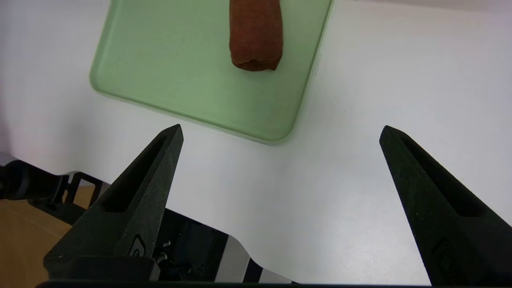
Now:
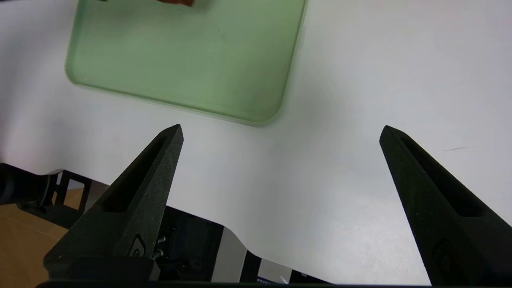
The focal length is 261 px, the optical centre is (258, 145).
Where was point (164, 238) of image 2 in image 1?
[169, 242]
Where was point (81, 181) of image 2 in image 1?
[92, 181]
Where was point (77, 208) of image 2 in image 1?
[86, 207]
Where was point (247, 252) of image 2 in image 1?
[250, 260]
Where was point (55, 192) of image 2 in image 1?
[66, 190]
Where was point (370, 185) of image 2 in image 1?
[370, 207]
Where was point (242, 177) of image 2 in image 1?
[251, 191]
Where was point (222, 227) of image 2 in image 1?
[227, 236]
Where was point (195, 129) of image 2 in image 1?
[206, 140]
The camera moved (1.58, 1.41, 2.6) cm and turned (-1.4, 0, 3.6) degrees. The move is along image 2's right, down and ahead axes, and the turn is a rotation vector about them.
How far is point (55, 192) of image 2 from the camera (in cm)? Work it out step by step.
Match in image 1: (66, 190)
Lens distortion: small
Corrected for the turn = (66, 190) rotated by (1.4, 0, -3.6) degrees = (70, 195)
Disparity in x = 70 - 55 = 15 px
Pixels from centre = 70 - 258 = -188 px
Depth = (focal length * move right - pixels from centre * move ahead) / disparity = (261 * 1.58 - (-188) * 2.6) / 15 = (412.38 - (-488.8)) / 15 = 901.18 / 15 = 60.1 cm
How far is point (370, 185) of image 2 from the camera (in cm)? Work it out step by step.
Match in image 1: (370, 207)
Lens distortion: small
Corrected for the turn = (370, 207) rotated by (1.4, 0, -3.6) degrees = (373, 193)
Disparity in y = 193 - 185 = 8 px, too small to triangulate
Depth by eye ≈ 30.5 cm
